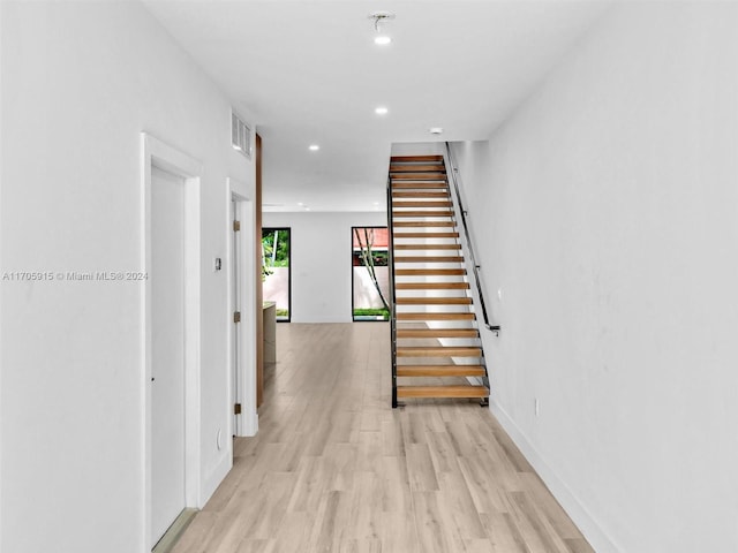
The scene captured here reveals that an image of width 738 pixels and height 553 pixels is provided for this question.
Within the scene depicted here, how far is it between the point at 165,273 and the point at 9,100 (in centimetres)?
142

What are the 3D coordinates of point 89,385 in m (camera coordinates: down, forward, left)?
(0.39, 1.92, 0.99)

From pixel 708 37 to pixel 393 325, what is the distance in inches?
175

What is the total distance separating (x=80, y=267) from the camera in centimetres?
187

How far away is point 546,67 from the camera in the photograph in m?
3.25

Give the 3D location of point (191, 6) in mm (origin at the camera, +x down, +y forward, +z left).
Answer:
(-1191, 2396, 780)

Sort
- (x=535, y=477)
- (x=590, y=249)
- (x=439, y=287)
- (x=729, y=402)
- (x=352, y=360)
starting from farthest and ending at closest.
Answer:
(x=352, y=360), (x=439, y=287), (x=535, y=477), (x=590, y=249), (x=729, y=402)

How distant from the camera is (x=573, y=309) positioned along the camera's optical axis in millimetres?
3010

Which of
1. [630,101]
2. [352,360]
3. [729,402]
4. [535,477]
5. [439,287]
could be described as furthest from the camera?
[352,360]

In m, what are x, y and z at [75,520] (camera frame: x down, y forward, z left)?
(0.83, 1.84, 1.00)

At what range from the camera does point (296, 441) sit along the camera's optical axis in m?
4.42

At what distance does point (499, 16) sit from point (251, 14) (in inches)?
45.3

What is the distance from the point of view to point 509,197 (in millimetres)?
4523

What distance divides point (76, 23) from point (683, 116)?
2.11m

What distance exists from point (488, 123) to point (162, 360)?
3286mm

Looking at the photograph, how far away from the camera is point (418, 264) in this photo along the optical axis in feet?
38.0

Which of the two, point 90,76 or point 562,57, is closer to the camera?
point 90,76

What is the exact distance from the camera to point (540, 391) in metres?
3.73

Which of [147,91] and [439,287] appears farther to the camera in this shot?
[439,287]

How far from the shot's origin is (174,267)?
9.77 feet

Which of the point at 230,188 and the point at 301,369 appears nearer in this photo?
the point at 230,188

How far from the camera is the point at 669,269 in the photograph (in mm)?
2004

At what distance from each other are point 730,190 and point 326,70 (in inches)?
90.3
